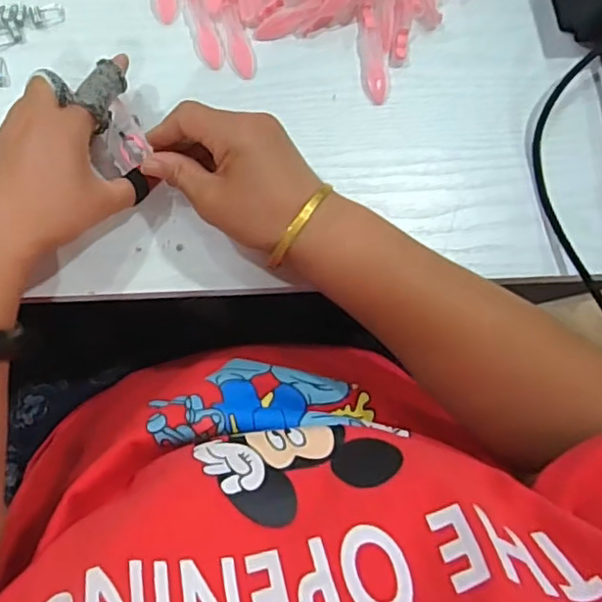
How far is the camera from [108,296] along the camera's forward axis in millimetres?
360

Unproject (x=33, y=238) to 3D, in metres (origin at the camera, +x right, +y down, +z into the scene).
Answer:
(-0.144, -0.034, 0.293)

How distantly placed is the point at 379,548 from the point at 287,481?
0.160 ft

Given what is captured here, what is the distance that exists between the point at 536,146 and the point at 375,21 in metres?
0.14

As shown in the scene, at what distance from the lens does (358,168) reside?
40.8 centimetres

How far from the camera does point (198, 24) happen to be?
39.5cm

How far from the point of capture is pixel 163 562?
25.6 centimetres

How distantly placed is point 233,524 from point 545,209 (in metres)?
0.29

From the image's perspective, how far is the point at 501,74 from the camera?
440mm

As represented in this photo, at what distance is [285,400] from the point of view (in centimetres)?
38.6

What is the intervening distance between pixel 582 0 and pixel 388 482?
35.0cm

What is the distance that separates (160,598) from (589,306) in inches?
45.37

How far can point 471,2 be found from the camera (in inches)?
17.38

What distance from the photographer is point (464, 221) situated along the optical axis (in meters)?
0.41

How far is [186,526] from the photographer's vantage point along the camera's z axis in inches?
10.66

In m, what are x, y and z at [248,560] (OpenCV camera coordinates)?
(-0.027, 0.107, 0.266)

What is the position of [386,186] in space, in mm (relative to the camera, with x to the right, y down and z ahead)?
(52, -80, 407)
